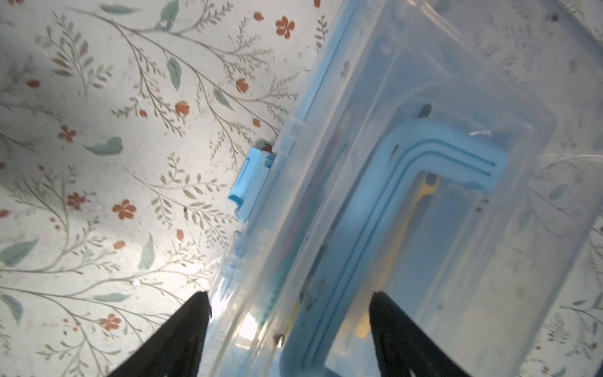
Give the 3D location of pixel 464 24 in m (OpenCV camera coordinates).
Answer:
(0.175, -0.150, 0.212)

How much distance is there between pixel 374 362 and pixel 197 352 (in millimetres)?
180

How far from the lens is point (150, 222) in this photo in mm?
184

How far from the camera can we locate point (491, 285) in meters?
0.26

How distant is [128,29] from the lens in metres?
0.17

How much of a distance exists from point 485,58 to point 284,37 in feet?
0.70

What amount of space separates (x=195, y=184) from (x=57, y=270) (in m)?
0.13

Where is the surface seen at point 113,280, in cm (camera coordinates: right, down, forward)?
(-15.3, 7.8, 18.4)

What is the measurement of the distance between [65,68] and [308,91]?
0.19 metres

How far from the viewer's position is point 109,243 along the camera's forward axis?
0.18 meters

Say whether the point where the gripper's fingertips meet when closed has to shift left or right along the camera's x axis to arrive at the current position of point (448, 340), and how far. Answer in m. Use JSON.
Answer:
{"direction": "right", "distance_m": 0.191}

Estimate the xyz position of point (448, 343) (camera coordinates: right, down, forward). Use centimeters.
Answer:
(19.0, 18.0, 25.4)

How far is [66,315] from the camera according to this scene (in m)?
0.18

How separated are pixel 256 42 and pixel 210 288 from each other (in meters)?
0.21

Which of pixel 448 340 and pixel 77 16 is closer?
pixel 77 16

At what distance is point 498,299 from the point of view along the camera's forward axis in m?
0.26

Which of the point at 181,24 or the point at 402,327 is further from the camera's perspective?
the point at 181,24

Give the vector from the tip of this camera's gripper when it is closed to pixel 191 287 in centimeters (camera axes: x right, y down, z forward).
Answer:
(-9.0, 3.9, 10.1)

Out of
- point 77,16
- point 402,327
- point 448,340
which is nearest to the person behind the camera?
point 402,327

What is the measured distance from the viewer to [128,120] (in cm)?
17.2

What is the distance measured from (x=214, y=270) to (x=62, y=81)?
0.18 m

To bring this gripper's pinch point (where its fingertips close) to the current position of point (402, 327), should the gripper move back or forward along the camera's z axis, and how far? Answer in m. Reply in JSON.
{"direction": "back", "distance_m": 0.025}

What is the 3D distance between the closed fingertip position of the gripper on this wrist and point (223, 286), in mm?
129

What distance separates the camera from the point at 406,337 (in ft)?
0.22

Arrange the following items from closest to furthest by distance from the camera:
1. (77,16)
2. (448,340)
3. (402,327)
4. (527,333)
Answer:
(402,327)
(77,16)
(448,340)
(527,333)

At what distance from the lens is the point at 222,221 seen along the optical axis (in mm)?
194
